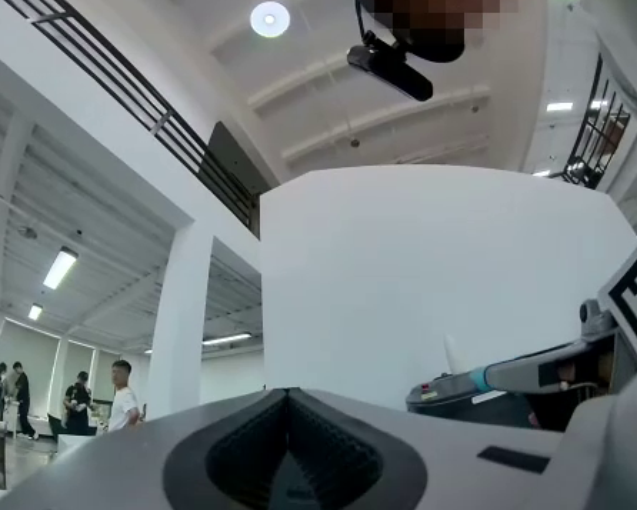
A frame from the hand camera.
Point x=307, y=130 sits 491 cm from the camera.
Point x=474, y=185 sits 204 cm from the camera.
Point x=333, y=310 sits 183 cm from the camera.
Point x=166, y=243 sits 191 cm from the camera.
